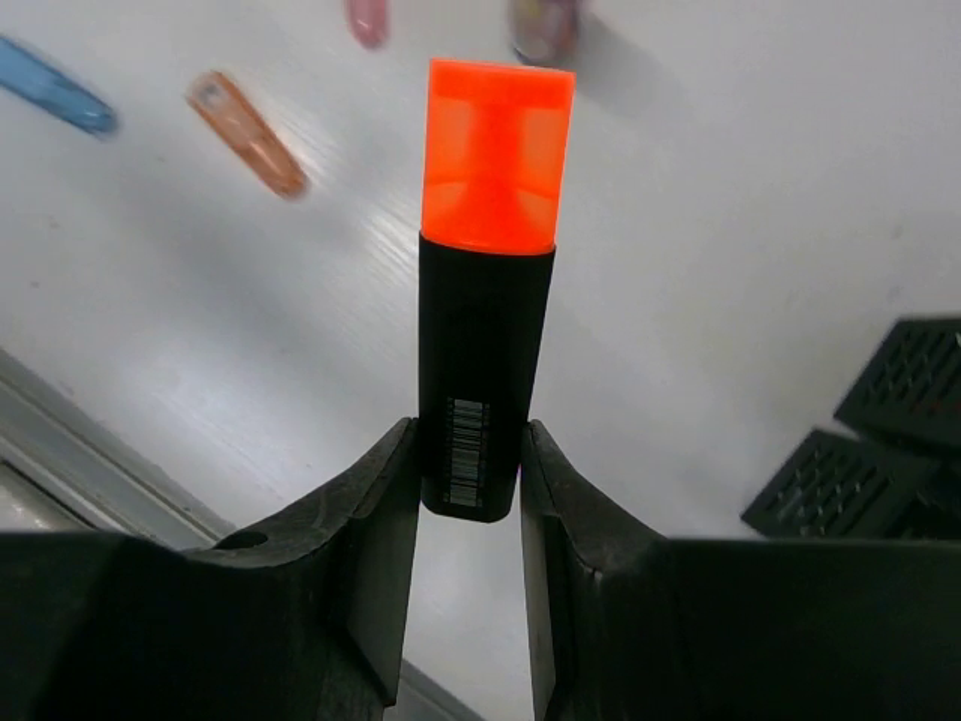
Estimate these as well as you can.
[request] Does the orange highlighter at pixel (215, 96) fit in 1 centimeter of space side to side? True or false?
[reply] False.
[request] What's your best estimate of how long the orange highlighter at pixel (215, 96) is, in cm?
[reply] 8.8
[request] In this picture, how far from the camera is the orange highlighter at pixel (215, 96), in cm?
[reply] 34.6
